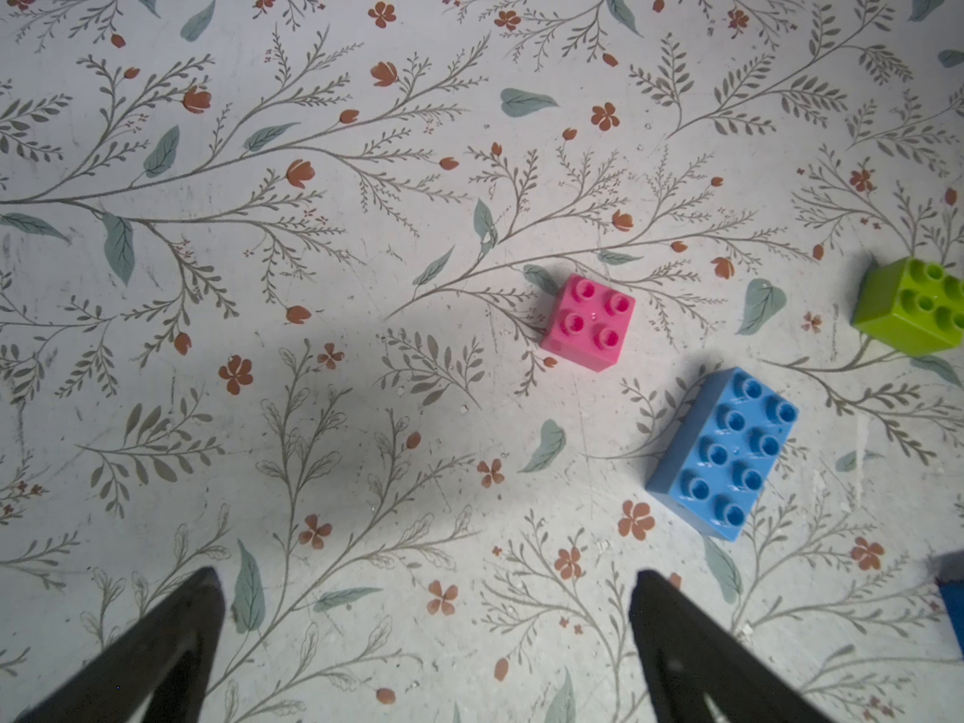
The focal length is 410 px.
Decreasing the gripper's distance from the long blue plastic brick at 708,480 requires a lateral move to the right.
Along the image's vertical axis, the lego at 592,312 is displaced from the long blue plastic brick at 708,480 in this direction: up.
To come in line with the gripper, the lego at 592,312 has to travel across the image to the left.
